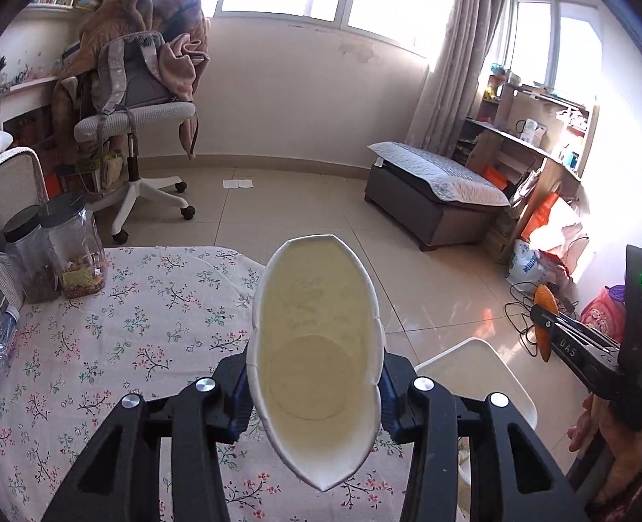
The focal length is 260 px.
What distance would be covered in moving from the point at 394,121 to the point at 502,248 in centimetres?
113.2

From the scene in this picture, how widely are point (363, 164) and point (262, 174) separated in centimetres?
75.0

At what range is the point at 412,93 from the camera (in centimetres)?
151.7

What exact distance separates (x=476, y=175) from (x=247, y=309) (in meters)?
1.431

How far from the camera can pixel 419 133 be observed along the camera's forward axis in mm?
1475

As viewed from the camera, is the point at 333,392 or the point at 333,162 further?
the point at 333,162

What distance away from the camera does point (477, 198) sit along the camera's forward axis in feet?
3.467

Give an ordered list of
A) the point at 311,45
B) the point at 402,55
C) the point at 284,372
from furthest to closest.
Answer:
the point at 402,55 → the point at 311,45 → the point at 284,372

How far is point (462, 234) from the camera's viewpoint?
1223 mm

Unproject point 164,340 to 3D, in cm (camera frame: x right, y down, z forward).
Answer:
(-21.4, 10.8, 30.0)

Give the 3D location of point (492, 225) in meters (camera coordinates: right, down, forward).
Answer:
(1.018, -0.217, 1.302)

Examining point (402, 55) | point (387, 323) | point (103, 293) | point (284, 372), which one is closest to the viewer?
point (284, 372)

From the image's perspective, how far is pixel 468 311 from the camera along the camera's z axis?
888mm

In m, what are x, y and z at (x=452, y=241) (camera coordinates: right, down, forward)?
(0.670, -0.104, 1.217)

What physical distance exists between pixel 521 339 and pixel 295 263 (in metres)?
1.131

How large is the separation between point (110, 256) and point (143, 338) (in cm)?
23.8

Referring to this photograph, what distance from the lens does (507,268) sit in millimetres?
1255

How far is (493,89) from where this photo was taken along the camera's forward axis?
142.5 cm

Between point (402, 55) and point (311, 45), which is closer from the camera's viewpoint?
point (311, 45)

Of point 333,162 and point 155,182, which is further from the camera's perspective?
point 333,162

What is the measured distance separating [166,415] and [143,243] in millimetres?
1028

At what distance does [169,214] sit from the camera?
41.22 inches

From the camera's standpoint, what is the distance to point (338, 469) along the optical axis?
0.210ft
